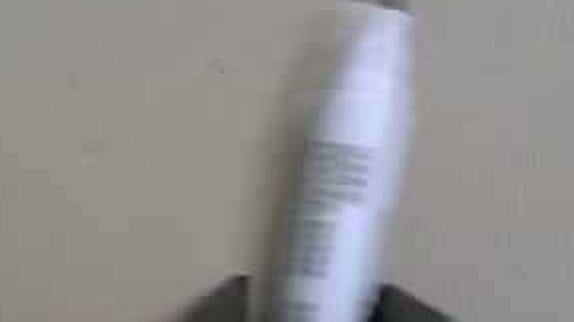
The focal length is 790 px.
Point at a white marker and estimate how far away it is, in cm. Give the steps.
Pixel: (356, 130)
Edges: (278, 295), (370, 312)
Size in the image = √((370 − 278)² + (312 − 295)²) = 94 px
True size ≈ 1.4 cm
Depth = focal length × true size ÷ size in the image = 790 × 1.4 ÷ 94 = 11.8 cm
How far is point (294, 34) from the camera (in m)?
0.12
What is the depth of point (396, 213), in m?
0.12
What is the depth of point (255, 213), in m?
0.12
